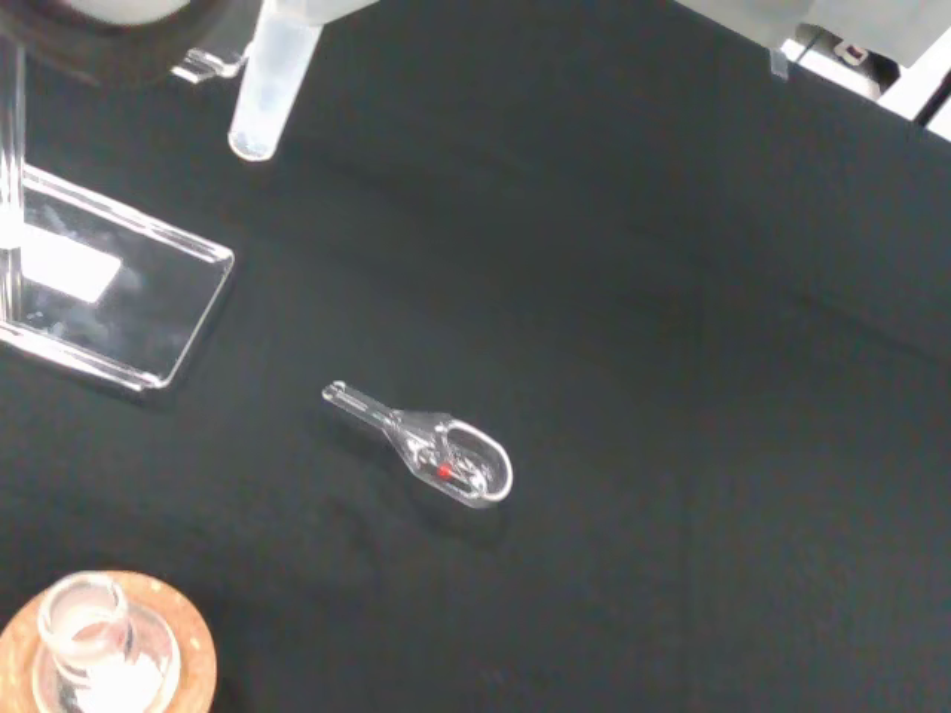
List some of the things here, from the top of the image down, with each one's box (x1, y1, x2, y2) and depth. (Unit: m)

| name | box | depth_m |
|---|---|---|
| clear plastic tray | [0, 166, 235, 392] | 0.456 |
| clear glass flask | [322, 382, 513, 508] | 0.462 |
| round cork stand | [0, 572, 217, 713] | 0.331 |
| clear glass flask | [33, 572, 181, 713] | 0.299 |

